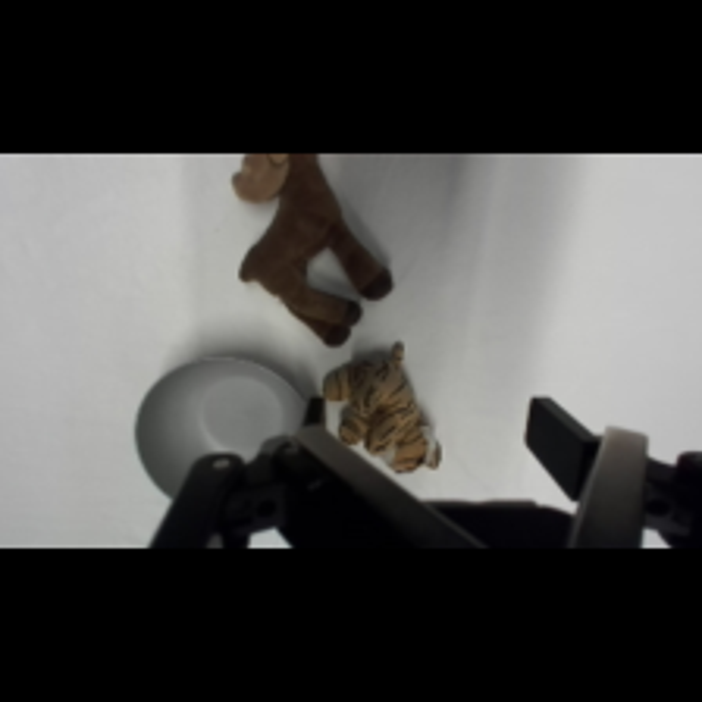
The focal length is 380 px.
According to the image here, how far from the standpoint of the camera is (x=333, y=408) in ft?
1.408

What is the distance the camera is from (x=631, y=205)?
0.381 meters

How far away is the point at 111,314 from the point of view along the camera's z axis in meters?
0.400

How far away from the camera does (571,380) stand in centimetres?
42.9

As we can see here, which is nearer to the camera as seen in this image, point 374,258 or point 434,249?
point 374,258

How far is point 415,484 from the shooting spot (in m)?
0.460

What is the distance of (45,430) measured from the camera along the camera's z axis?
17.06 inches

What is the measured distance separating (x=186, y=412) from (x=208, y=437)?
0.040 meters

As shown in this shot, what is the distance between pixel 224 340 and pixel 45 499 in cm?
30.4

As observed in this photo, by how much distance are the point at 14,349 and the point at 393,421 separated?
1.352ft

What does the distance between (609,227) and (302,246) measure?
31.2 centimetres

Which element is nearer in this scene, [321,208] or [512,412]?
[321,208]

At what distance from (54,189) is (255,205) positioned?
0.634ft

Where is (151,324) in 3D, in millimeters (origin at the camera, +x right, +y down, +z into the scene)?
(-213, -34, 403)

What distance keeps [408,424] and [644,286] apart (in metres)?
0.291

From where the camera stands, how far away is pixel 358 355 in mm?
416

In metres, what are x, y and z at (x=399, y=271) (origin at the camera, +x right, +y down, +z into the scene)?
(0.049, -0.088, 0.393)

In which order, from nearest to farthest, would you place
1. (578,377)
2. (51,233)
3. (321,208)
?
(321,208) → (51,233) → (578,377)

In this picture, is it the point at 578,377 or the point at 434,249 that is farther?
the point at 578,377

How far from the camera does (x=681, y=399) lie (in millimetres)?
438

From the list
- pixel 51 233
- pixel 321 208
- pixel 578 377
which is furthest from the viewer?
pixel 578 377

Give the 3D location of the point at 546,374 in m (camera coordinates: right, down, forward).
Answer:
(0.219, 0.021, 0.426)

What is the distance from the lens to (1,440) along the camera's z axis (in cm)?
43.5
